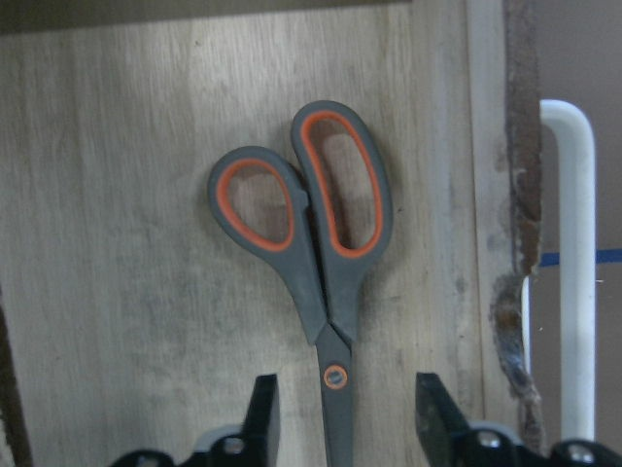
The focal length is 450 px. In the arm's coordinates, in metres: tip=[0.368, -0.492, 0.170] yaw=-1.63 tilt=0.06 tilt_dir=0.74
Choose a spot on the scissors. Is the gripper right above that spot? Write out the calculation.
Scissors: at (323, 284)
Going straight down, the gripper lands at: (343, 353)
Error right in the picture ≈ -0.009 m
Error up in the picture ≈ 0.033 m
Picture right, in the arm's axes = (cos(yaw), sin(yaw)) = (cos(-1.63), sin(-1.63)) = (-0.059, -0.998)
Picture up, in the arm's axes = (-sin(yaw), cos(yaw)) = (0.998, -0.059)
Move = error right × picture right + error up × picture up = -0.009 × (-0.059, -0.998) + 0.033 × (0.998, -0.059) = (0.033, 0.007) m
New position = tip + move = (0.368, -0.492) + (0.033, 0.007) = (0.401, -0.485) m
Length of the move = √(0.033² + 0.007²) = 0.034 m
Lined up (within 0.02 m)? 0.034 ≥ 0.02, so no
